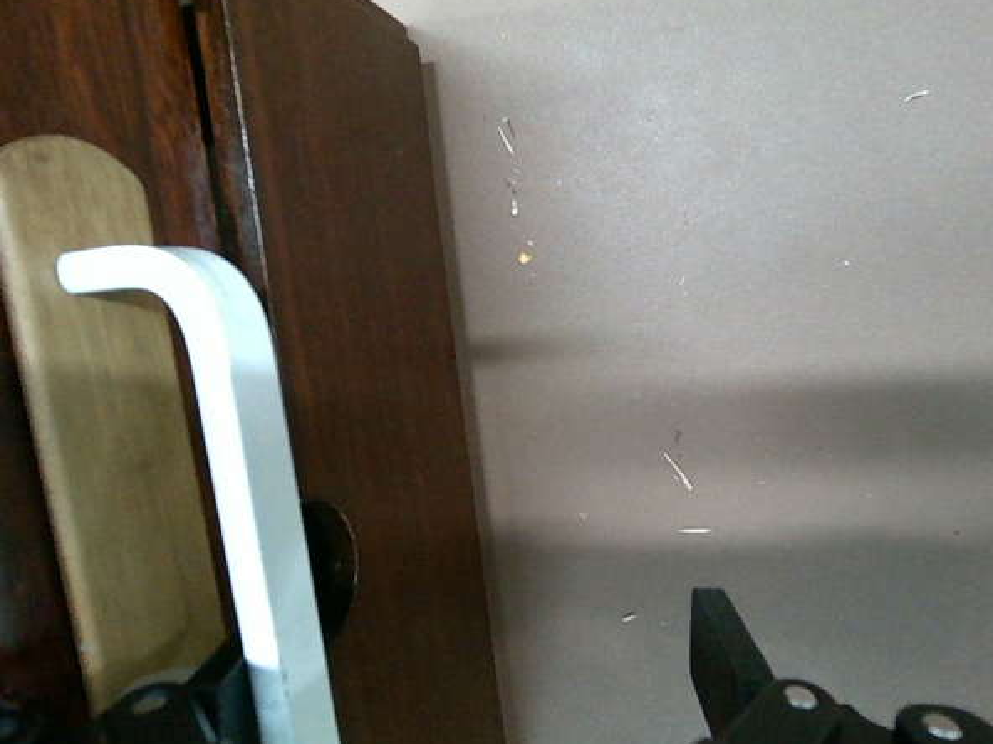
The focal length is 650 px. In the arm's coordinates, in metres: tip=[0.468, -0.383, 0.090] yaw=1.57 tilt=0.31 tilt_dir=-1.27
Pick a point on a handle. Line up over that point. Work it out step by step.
Handle: pixel (254, 505)
Where the gripper would land: (589, 473)
Error right in the image ≈ -0.025 m
Error up in the image ≈ 0.047 m, ignoring height (the point only appears below the landing spot because of the viewpoint)
Image right, in the arm's axes = (cos(yaw), sin(yaw)) = (cos(1.57), sin(1.57)) = (0.001, 1.000)
Image up, in the arm's axes = (-sin(yaw), cos(yaw)) = (-1.000, 0.001)
Move = error right × image right + error up × image up = -0.025 × (0.001, 1.000) + 0.047 × (-1.000, 0.001) = (-0.047, -0.025) m
Goal = tip + move = (0.468, -0.383) + (-0.047, -0.025) = (0.421, -0.408) m
Length of the move = √((-0.047)² + (-0.025)²) = 0.053 m
Already lined up (within 0.02 m)? 0.053 ≥ 0.02, so no
